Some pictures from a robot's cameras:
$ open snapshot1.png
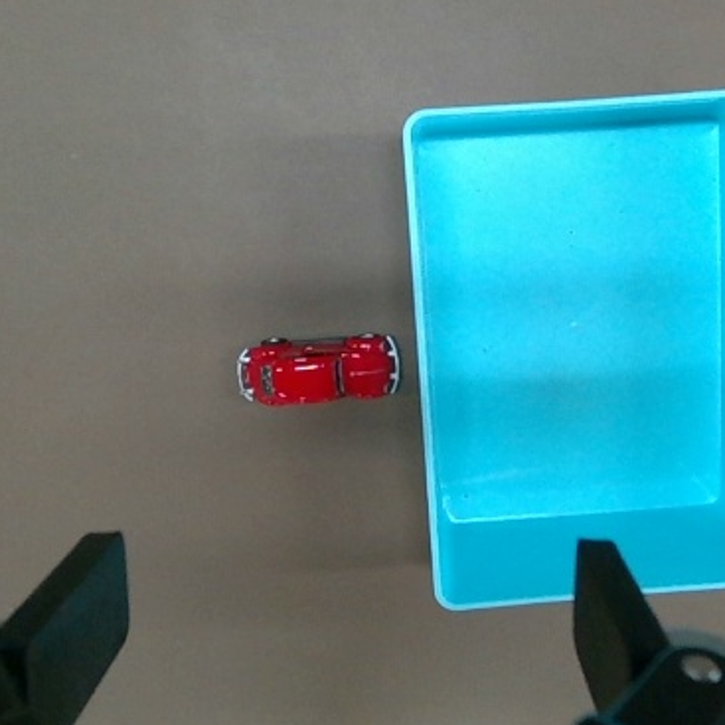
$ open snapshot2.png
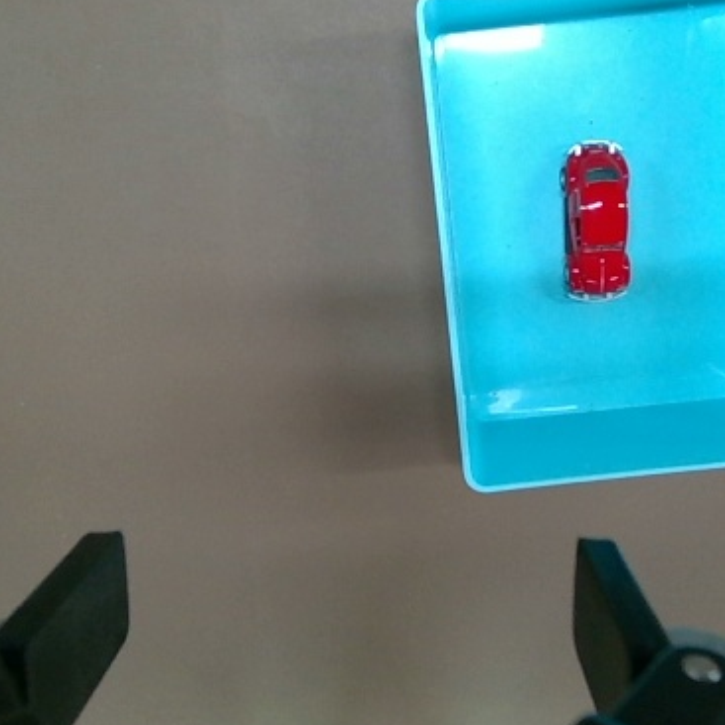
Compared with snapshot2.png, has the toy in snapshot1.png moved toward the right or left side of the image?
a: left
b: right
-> a
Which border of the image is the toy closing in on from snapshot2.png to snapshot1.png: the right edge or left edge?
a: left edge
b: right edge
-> a
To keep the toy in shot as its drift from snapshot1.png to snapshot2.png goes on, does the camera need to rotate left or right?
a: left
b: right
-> b
